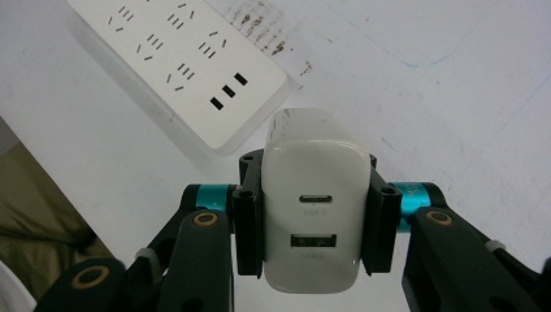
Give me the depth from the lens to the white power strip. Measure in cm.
Roughly 23.4 cm
